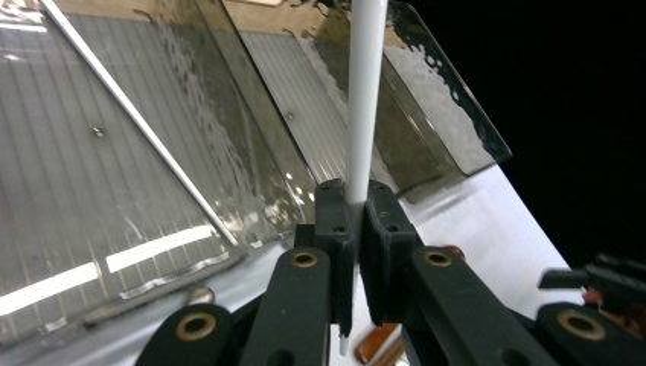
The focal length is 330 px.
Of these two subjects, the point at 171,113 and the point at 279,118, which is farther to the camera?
the point at 171,113

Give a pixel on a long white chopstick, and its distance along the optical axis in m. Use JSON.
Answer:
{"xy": [364, 92], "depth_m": 0.076}

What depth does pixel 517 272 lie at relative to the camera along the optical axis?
0.449 meters

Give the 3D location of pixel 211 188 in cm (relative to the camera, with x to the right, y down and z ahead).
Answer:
(-8.9, 0.4, 26.3)

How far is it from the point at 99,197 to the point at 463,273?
0.761ft

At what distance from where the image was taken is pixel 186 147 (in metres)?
0.268

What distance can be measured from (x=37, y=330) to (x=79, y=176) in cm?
9.3

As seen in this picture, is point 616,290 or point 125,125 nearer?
point 125,125

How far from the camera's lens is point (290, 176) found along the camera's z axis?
24.1 centimetres

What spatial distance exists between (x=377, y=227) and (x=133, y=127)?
0.237 meters

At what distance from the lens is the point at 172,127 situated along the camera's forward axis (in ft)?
0.885

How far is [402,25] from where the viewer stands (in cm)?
50.0

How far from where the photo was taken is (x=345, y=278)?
0.260 ft

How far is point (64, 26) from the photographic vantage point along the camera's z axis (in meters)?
0.259

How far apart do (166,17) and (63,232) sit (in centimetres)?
19.8

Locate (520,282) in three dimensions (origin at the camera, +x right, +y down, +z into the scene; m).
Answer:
(0.266, 0.134, 0.441)

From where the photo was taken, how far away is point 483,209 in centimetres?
47.9

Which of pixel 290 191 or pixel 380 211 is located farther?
pixel 290 191
